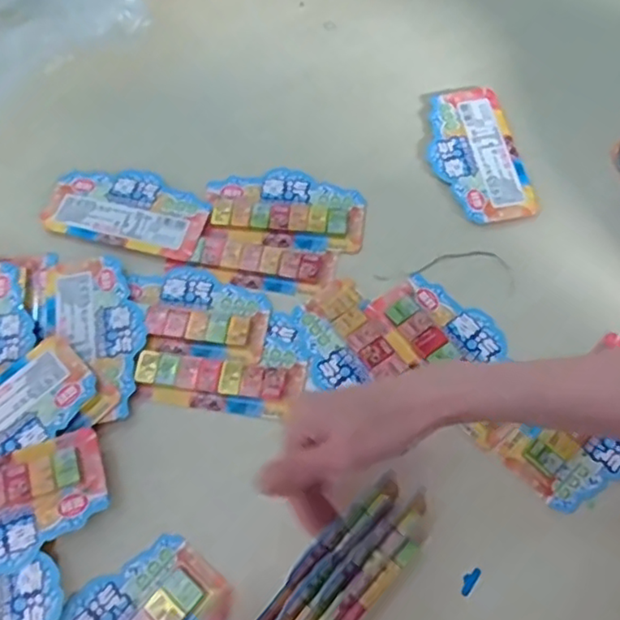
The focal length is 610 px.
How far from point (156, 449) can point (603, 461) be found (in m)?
0.34

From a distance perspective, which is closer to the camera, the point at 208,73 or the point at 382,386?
the point at 382,386

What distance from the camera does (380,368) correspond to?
1.581 feet

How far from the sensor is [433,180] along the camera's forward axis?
1.846ft

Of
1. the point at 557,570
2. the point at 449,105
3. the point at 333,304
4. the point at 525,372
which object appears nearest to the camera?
the point at 525,372

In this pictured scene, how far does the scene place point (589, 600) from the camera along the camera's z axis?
42.6cm

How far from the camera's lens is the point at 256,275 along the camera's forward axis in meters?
0.53

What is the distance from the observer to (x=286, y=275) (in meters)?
0.52

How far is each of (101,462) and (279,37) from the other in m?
0.45

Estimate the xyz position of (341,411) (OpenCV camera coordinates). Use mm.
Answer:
(19, 61, 367)

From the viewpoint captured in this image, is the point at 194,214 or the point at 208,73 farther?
the point at 208,73

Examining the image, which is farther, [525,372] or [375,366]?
[375,366]

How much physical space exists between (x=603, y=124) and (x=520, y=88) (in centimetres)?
8.9

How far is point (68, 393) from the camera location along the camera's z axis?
46.5cm

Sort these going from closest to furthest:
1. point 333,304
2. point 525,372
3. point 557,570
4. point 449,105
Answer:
point 525,372
point 557,570
point 333,304
point 449,105

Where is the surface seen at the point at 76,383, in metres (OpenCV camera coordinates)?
(-0.178, 0.056, 0.468)

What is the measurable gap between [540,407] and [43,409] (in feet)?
1.15

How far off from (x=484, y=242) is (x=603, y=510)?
0.23 m

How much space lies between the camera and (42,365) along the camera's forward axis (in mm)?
475

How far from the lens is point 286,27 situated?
64.3 cm

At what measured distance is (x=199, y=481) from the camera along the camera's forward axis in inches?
18.90

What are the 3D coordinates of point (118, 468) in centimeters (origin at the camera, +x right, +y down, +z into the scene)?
(-14.4, 11.9, 45.8)

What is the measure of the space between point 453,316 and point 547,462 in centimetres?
13.3
